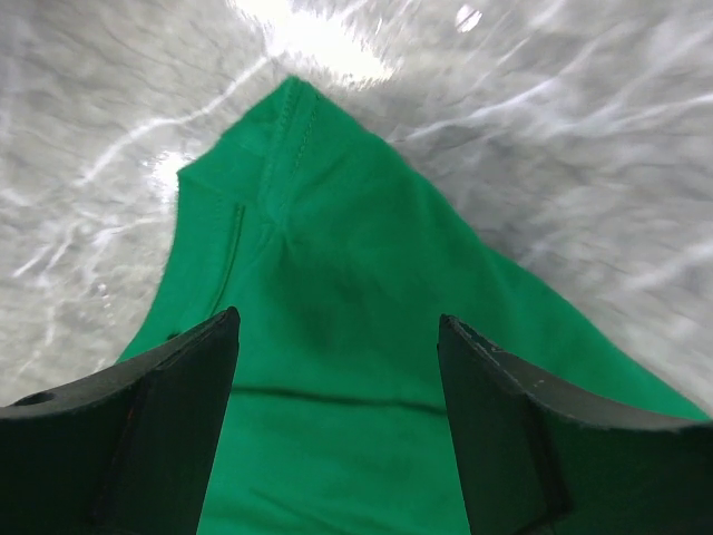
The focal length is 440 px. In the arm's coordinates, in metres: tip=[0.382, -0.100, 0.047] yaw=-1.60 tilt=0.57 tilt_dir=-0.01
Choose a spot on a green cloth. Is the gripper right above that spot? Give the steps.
Green cloth: at (308, 229)
Where the gripper would land: (341, 295)
Gap right in the image ~ -0.012 m
Gap up in the image ~ 0.027 m
Image right, in the arm's axes = (cos(yaw), sin(yaw)) = (cos(-1.60), sin(-1.60)) = (-0.029, -1.000)
Image up, in the arm's axes = (-sin(yaw), cos(yaw)) = (1.000, -0.029)
Move = gap right * image right + gap up * image up = -0.012 * (-0.029, -1.000) + 0.027 * (1.000, -0.029) = (0.027, 0.011) m
New position = tip + move = (0.382, -0.100) + (0.027, 0.011) = (0.409, -0.089) m
Distance to move = sqrt(0.027**2 + 0.011**2) = 0.029 m
Lined up (within 0.02 m)? 0.029 >= 0.02, so no
